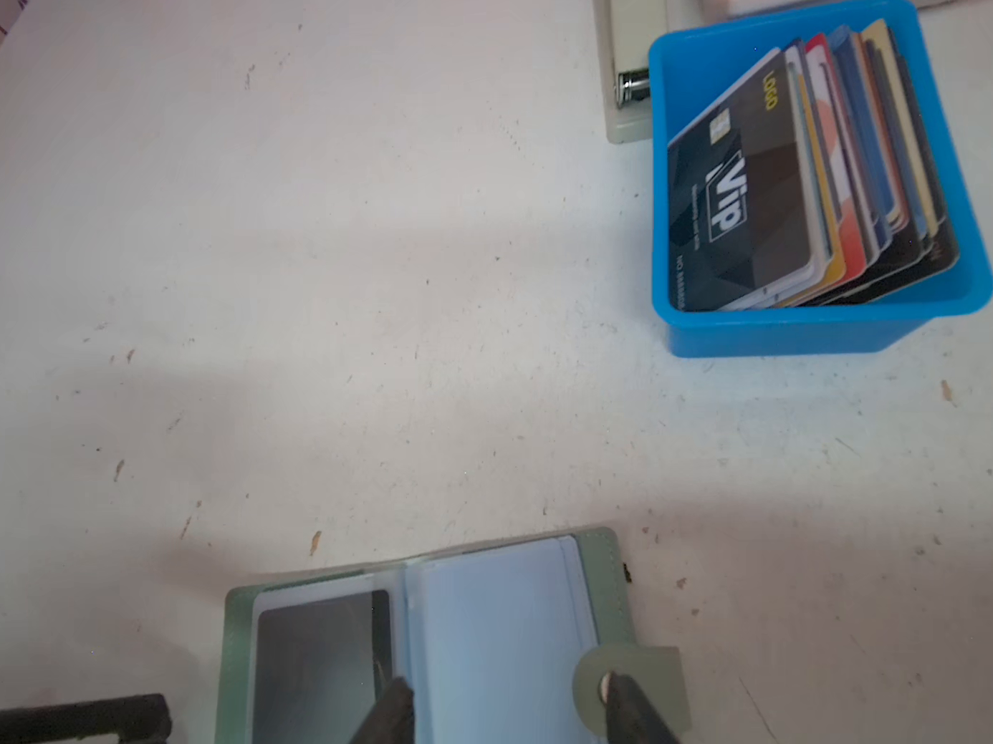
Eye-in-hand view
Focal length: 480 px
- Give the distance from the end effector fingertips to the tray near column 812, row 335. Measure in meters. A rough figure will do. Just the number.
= 0.15
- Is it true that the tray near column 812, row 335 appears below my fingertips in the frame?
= no
